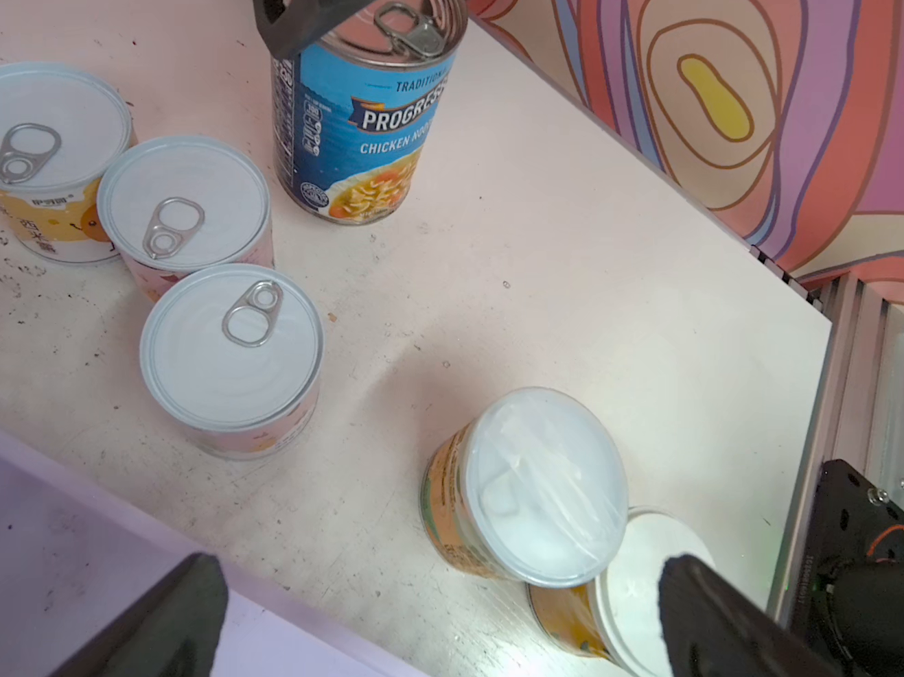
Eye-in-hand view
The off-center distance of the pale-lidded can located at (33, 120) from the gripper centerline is 194 millimetres left.
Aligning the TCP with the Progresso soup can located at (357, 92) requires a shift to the left.
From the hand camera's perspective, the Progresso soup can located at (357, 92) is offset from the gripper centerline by 80 millimetres up.
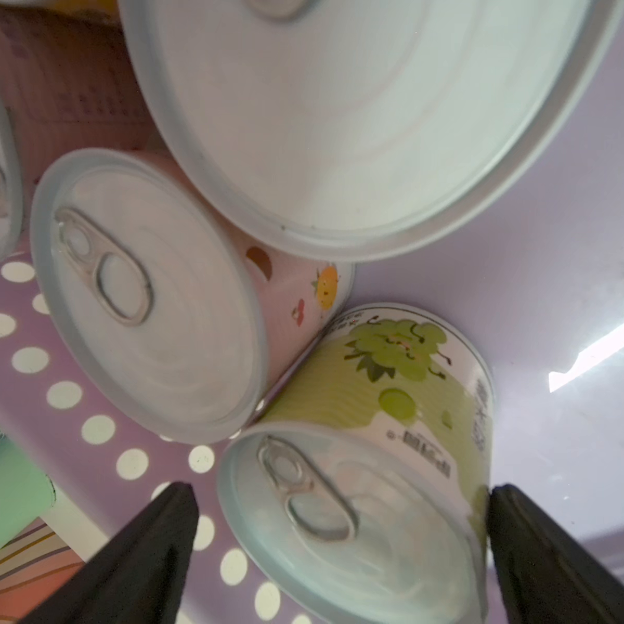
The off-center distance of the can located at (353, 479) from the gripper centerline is 3 millimetres right.
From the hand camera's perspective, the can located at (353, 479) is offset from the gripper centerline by 18 millimetres up.
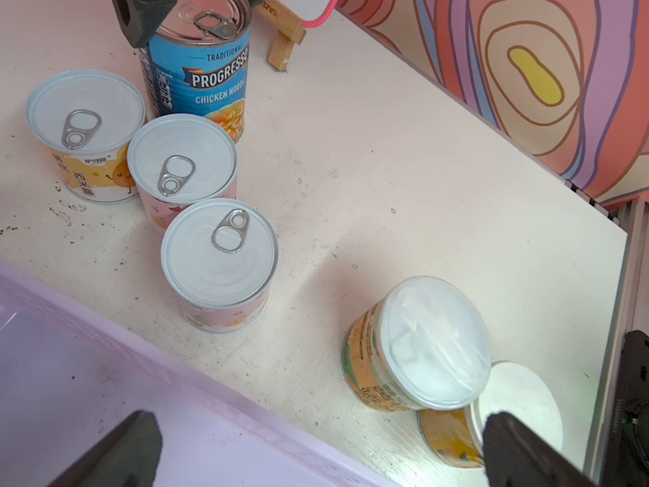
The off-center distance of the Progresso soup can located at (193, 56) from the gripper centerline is 88 millimetres left.
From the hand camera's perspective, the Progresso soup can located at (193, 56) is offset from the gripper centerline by 85 millimetres up.
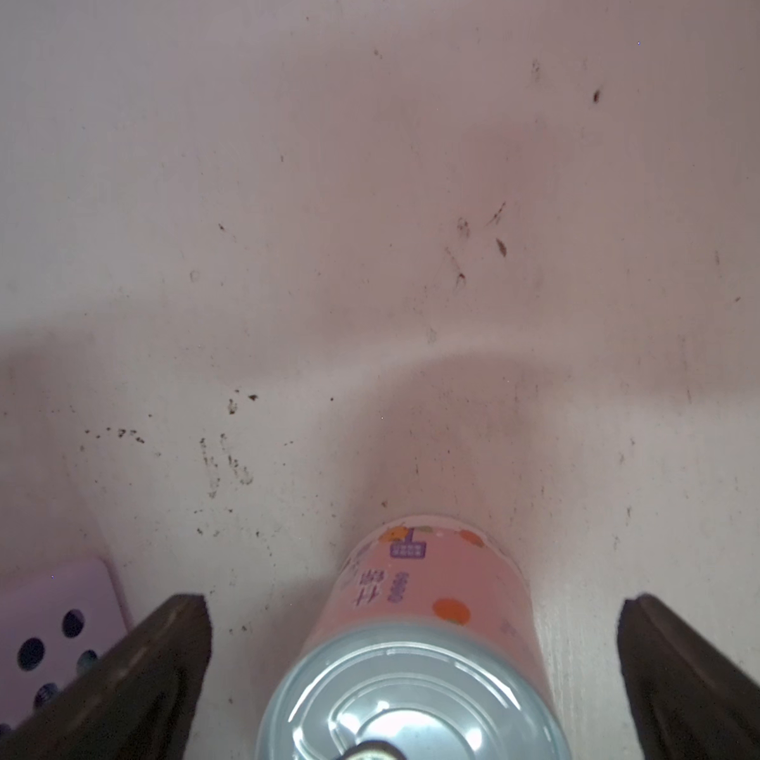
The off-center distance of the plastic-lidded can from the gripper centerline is 1 millimetre left.
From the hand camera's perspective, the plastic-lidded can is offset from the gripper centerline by 12 millimetres down.
